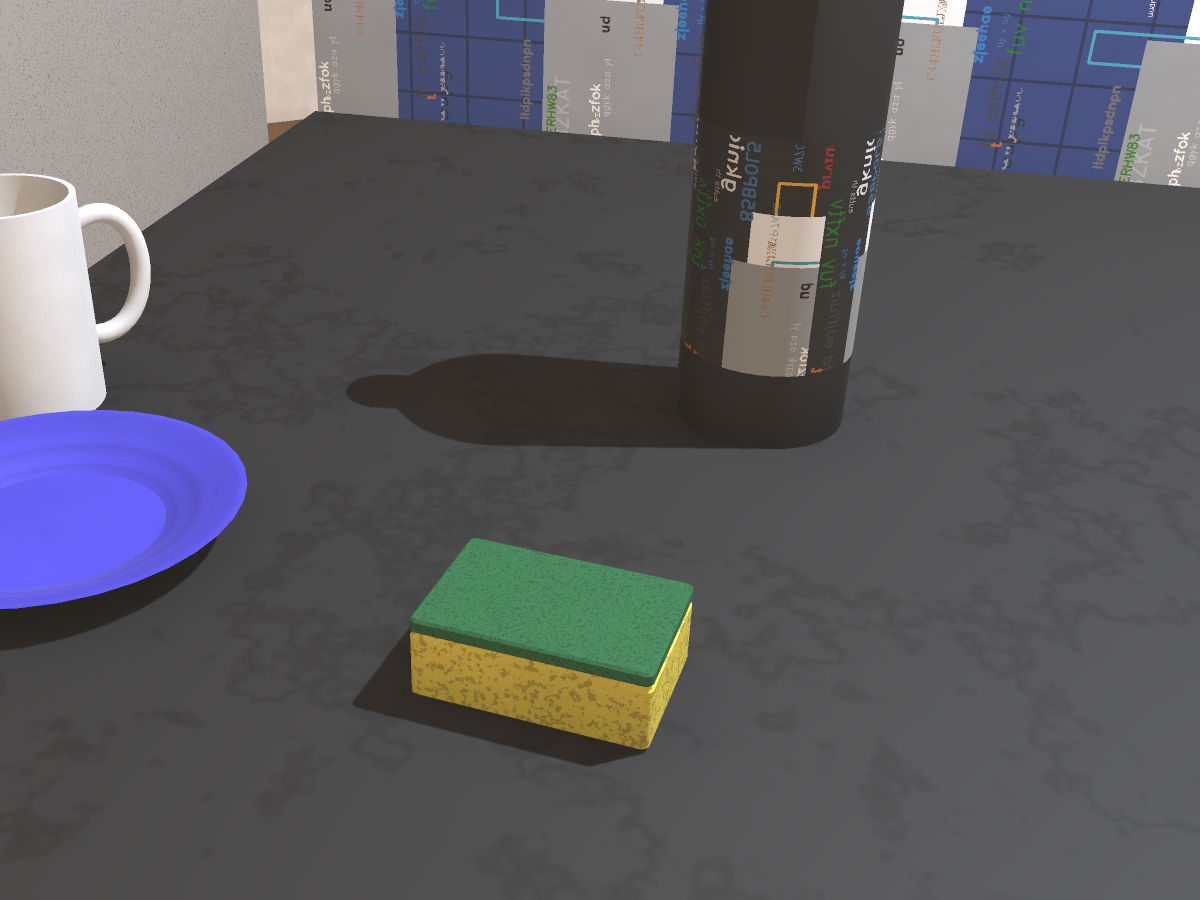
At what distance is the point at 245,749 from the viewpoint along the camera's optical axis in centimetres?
44.7

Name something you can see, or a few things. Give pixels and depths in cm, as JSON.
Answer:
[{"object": "mug", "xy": [56, 297], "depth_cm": 61.7}]

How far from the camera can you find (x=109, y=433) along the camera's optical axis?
609mm

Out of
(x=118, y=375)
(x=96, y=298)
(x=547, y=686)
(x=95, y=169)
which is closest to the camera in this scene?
(x=547, y=686)

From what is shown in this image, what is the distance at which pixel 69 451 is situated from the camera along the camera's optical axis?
60.1 centimetres

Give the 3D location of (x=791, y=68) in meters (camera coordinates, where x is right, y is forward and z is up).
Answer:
(0.083, 0.564, 0.164)

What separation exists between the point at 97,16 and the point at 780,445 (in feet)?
1.900

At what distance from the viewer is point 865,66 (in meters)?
0.570

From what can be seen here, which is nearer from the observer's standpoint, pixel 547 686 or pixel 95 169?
pixel 547 686

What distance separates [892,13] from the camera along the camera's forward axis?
56.8 cm

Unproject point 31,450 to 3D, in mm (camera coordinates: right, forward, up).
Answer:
(-259, 597, 0)

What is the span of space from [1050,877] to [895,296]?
0.492m

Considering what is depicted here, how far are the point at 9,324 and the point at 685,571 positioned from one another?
1.097 feet

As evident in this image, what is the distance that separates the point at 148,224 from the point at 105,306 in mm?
252

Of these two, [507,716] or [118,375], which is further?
[118,375]

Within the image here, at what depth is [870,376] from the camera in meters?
0.733

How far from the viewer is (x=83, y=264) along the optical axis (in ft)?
2.078

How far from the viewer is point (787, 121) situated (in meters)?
0.575
